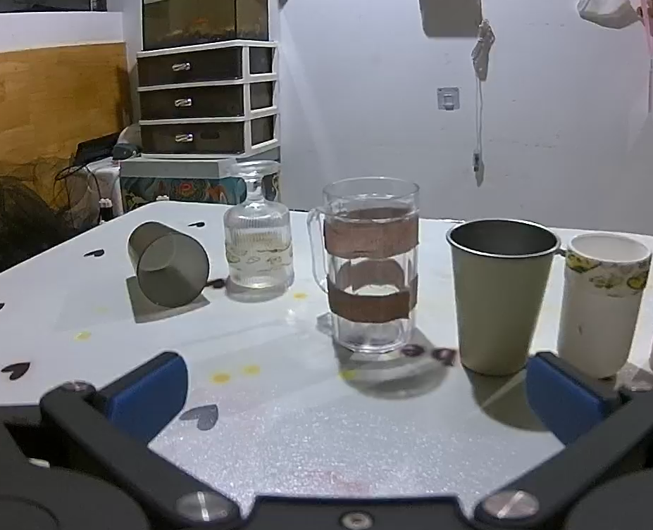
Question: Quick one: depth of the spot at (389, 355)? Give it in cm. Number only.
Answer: 41.5

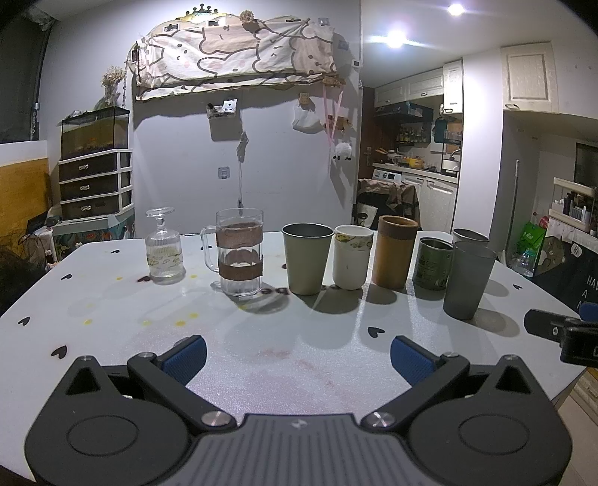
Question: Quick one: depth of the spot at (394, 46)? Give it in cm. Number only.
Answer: 160.9

